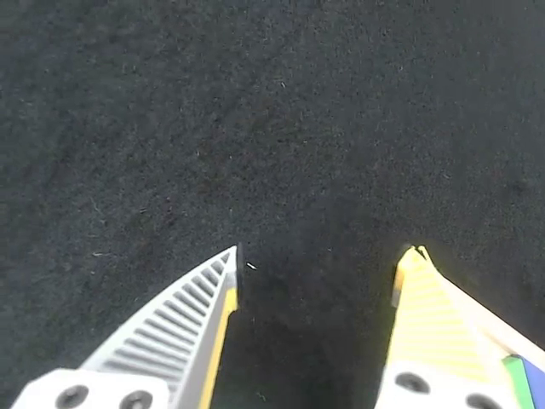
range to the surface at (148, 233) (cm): 16.3
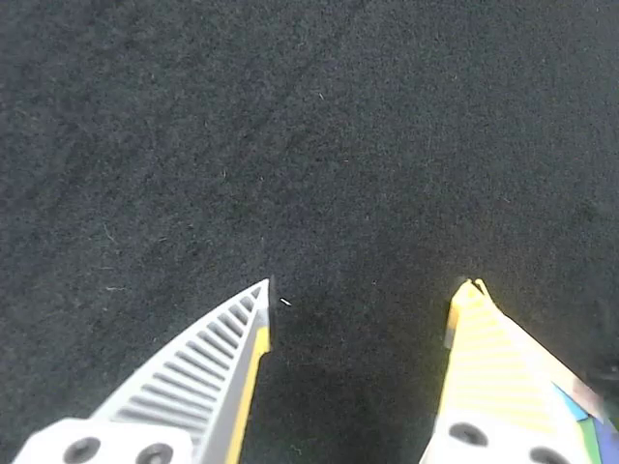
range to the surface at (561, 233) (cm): 22.5
